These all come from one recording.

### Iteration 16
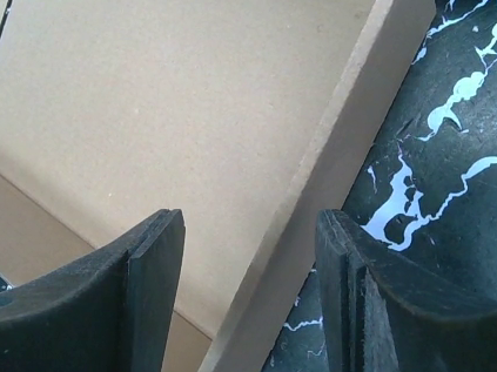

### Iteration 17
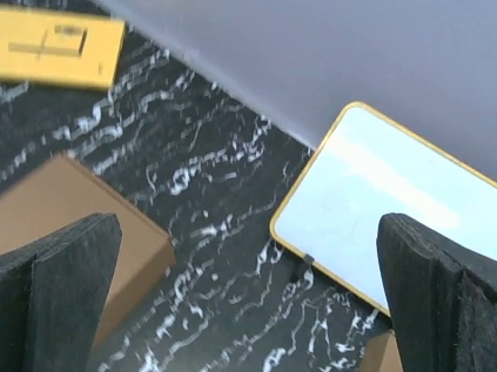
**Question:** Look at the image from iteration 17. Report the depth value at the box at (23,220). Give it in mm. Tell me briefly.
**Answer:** Close to 536 millimetres.

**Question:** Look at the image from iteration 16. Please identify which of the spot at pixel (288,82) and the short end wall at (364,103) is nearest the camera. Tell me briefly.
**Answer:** the short end wall at (364,103)

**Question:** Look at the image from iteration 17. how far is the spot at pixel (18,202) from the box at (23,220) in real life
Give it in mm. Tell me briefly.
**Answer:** Best guess: 26 millimetres.

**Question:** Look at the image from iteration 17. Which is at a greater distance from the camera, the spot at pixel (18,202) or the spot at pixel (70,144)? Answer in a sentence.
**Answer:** The spot at pixel (70,144) is the farther one.

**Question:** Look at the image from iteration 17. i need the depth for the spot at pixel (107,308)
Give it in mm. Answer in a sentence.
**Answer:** It's 511 millimetres away.

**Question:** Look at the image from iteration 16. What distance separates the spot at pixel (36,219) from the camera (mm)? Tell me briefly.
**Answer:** Around 271 millimetres.

